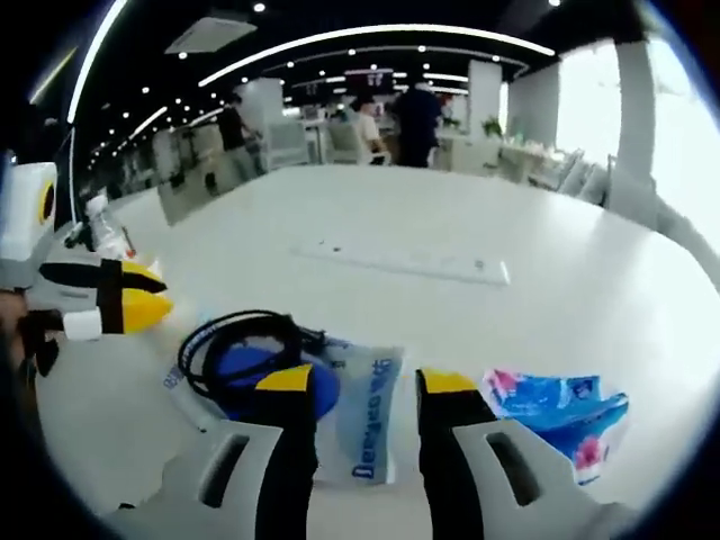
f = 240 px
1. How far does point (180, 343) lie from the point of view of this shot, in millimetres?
193 mm
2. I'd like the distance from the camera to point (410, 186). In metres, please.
0.591 m
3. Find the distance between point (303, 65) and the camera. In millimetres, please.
3498 mm
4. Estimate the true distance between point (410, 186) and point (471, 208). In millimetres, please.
191 mm
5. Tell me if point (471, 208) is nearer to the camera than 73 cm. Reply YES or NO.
YES
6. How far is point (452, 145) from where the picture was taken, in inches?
95.6 in
